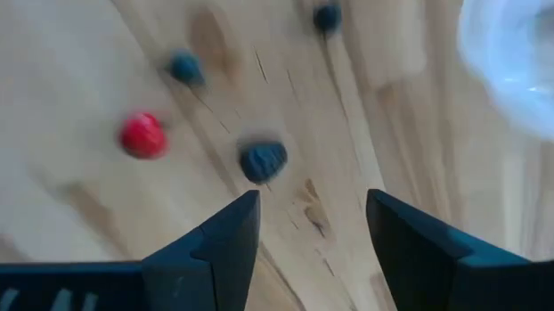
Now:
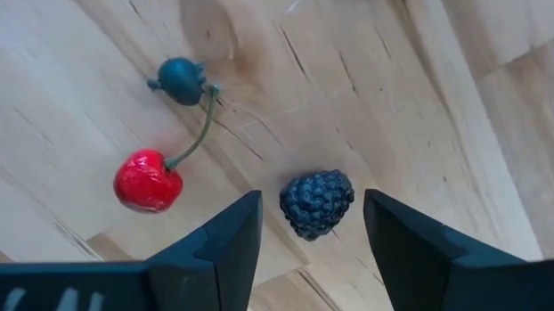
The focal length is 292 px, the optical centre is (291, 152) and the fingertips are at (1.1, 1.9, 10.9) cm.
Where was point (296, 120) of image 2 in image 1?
[255, 108]
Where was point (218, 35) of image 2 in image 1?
[212, 44]
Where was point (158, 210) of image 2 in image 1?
[151, 160]
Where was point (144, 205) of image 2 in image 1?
[143, 154]
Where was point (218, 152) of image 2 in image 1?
[197, 123]
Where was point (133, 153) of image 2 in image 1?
[134, 115]
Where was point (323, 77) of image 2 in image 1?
[276, 82]
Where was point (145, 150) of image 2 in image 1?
[146, 114]
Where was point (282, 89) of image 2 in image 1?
[249, 86]
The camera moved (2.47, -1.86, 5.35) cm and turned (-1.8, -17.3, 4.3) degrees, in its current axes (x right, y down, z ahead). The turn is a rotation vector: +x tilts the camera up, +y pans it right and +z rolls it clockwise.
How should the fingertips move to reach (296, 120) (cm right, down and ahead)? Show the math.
Match in image 1: (255, 108)
Lens distortion: small
Corrected for the turn = (255, 108) rotated by (1.8, 17.3, -4.3) degrees = (340, 98)
Parallax in x = 340 - 296 = 44 px
Pixels from centre = 340 - 291 = 49 px
Depth = (focal length * move right - pixels from centre * move ahead) / parallax = (292 * 2.47 - 49 * 5.35) / 44 = (721.24 - 262.15) / 44 = 459.09 / 44 = 10.4 cm
Right of the camera = (x - centre x) * depth / focal length = (296 - 291) * 10.4 / 292 = 0.2 cm
Down from the camera = (y - centre y) * depth / focal length = (120 - 152) * 10.4 / 292 = -1.1 cm
From the fingertips = (right, down, depth) - fingertips = (0.2, -1.1, 10.4) - (1.1, 1.9, 10.9) = (-0.9, -3.0, -0.5) cm
If I closed now, would that point be between the fingertips? no
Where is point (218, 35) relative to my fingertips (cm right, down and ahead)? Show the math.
Match in image 1: (212, 44)
Lens distortion: small
Corrected for the turn = (212, 44) rotated by (1.8, 17.3, -4.3) degrees = (294, 41)
Parallax in x = 294 - 218 = 76 px
Pixels from centre = 294 - 291 = 3 px
Depth = (focal length * move right - pixels from centre * move ahead) / parallax = (292 * 2.47 - 3 * 5.35) / 76 = (721.24 - 16.05) / 76 = 705.19 / 76 = 9.3 cm
Right of the camera = (x - centre x) * depth / focal length = (218 - 291) * 9.3 / 292 = -2.3 cm
Down from the camera = (y - centre y) * depth / focal length = (35 - 152) * 9.3 / 292 = -3.7 cm
From the fingertips = (right, down, depth) - fingertips = (-2.3, -3.7, 9.3) - (1.1, 1.9, 10.9) = (-3.4, -5.6, -1.6) cm
If I closed now, would that point be between the fingertips? no
